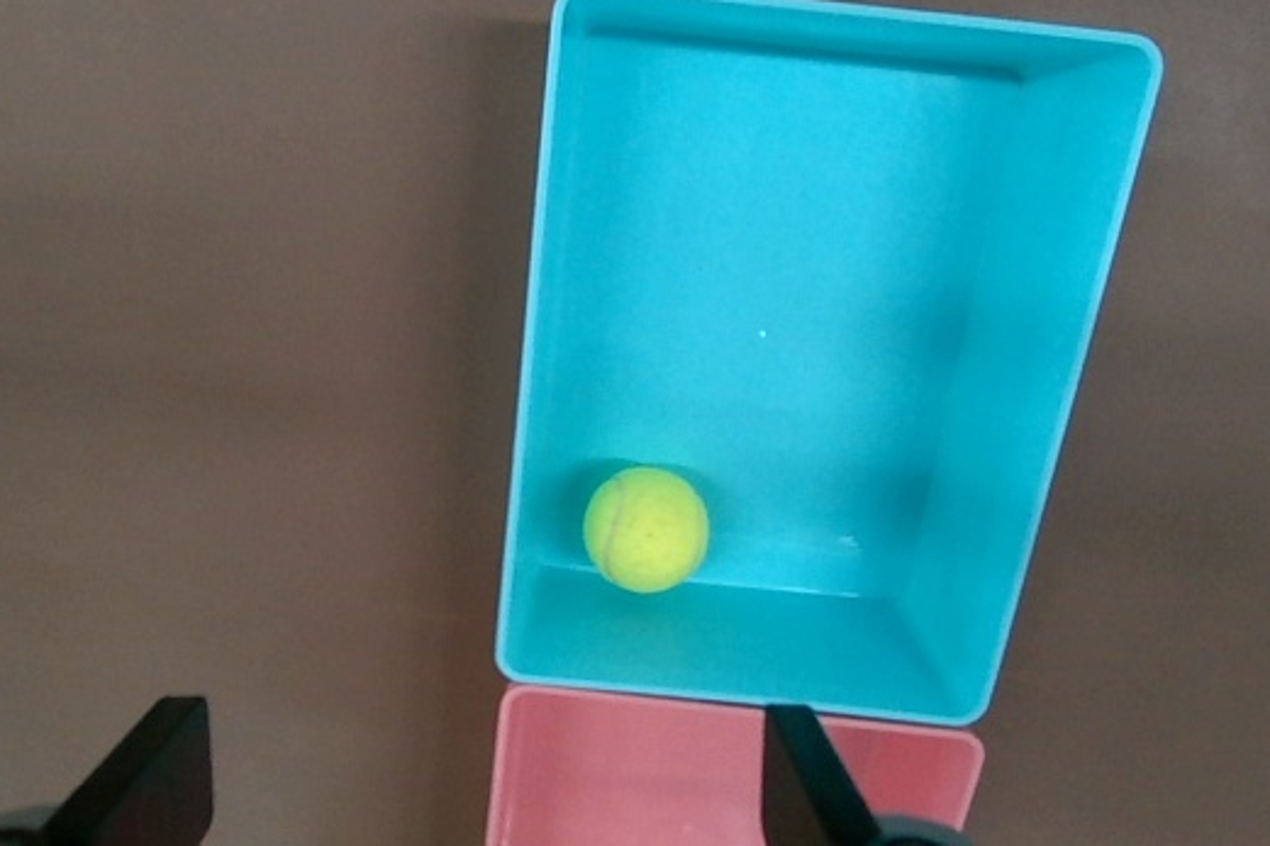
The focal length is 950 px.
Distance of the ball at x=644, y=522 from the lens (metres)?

About 0.481 metres.

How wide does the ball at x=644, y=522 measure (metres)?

About 0.065 metres.

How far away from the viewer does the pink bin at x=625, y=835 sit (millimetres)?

About 607 millimetres.

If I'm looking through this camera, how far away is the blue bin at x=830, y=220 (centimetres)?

About 48.5 centimetres.

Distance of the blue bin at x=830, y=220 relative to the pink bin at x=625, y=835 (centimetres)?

About 40.7 centimetres.

